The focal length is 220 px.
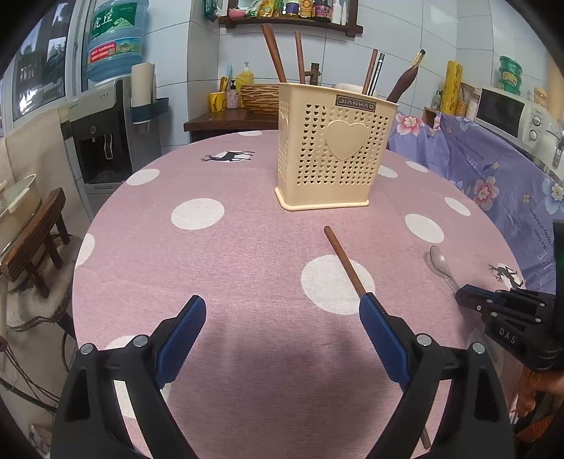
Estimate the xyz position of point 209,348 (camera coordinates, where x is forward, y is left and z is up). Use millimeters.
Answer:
(136, 53, -81)

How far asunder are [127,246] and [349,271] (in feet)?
0.800

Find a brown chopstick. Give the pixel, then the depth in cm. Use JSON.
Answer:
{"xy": [343, 261], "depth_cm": 20.7}

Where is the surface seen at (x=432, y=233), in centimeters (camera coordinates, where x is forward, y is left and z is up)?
(26.2, -21.9, 0.5)

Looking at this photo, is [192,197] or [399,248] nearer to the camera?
[399,248]

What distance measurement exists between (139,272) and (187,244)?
0.061 meters

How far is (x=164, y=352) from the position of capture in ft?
0.209

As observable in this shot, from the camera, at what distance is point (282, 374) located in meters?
0.126

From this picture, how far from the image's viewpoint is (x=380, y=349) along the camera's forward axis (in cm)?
8.1

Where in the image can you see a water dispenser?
(105, 134)

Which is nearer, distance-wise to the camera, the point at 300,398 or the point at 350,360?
the point at 300,398

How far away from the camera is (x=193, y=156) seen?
0.410 metres

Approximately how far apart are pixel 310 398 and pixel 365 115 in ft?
0.884

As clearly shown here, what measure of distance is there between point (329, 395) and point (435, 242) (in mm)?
245

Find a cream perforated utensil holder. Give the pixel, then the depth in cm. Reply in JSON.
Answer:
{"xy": [333, 151], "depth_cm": 22.9}

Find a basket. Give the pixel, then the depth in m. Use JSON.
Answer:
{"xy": [261, 96], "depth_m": 0.713}

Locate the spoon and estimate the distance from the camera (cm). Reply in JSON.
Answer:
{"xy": [440, 263], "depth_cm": 21.1}

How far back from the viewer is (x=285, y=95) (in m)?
0.194

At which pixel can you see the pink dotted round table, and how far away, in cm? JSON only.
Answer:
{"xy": [229, 247], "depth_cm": 21.7}

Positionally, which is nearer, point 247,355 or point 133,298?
point 247,355

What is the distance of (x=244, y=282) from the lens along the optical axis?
185mm

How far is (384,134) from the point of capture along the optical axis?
0.225 m

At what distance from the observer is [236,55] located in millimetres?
867
